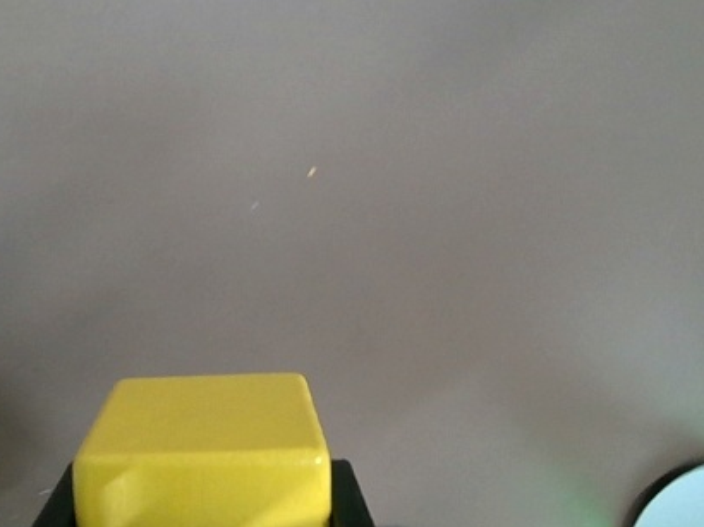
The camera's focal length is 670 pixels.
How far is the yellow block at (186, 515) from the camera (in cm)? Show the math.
Physical size ~ 4.9 cm
Opposite edges: (78, 515), (328, 515)
Apparent size = 328 - 78 = 250 px
Depth = focal length * physical size / apparent size = 670 * 4.9 / 250 = 13.1 cm
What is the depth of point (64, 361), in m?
0.47
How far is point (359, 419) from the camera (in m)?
0.54
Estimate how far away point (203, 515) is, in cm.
12.6
